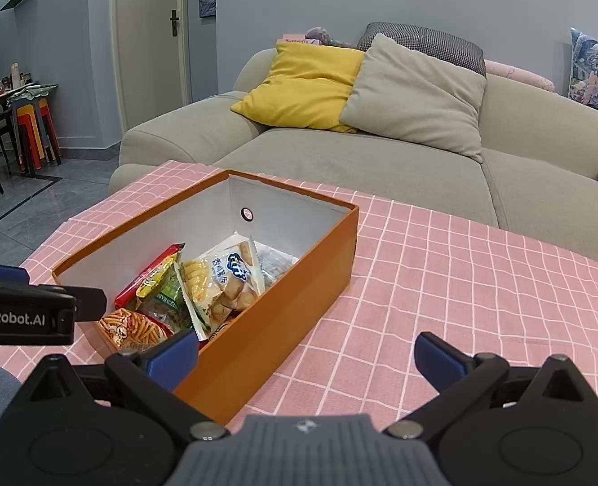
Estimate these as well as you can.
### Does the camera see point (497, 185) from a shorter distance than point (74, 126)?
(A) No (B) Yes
(B) Yes

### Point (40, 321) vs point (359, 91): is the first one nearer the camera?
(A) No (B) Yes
(B) Yes

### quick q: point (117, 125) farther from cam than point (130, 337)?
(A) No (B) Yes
(B) Yes

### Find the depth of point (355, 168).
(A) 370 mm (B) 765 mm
(B) 765 mm

